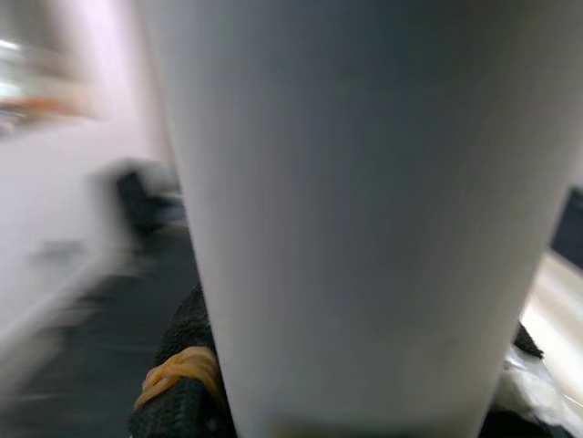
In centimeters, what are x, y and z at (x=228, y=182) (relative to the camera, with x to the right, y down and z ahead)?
(-0.8, -0.4, 4.9)

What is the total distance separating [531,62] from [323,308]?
38 mm

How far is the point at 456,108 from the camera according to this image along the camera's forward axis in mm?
40

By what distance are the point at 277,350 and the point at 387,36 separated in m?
0.046

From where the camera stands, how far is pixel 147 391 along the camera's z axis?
64 millimetres

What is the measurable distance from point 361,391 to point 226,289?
0.087 ft

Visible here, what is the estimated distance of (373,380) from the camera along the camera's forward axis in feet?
0.187

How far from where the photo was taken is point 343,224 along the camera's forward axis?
0.148ft

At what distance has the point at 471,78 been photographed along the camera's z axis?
0.039m

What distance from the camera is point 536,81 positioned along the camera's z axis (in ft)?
0.131

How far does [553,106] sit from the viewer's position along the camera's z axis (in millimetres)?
42

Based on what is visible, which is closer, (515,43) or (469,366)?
(515,43)

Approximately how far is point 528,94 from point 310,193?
0.086 ft

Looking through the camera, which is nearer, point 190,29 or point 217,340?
point 190,29

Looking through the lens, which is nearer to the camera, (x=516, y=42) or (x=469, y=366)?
(x=516, y=42)

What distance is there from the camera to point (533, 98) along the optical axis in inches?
1.59

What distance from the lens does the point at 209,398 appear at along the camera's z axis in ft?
0.206

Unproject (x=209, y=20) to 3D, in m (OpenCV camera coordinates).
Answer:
(-0.009, -0.022, 0.042)

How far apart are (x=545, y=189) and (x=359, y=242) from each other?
0.024 m

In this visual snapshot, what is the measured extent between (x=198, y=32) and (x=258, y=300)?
0.036 meters

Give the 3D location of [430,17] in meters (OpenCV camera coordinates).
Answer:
(0.014, -0.019, 0.036)
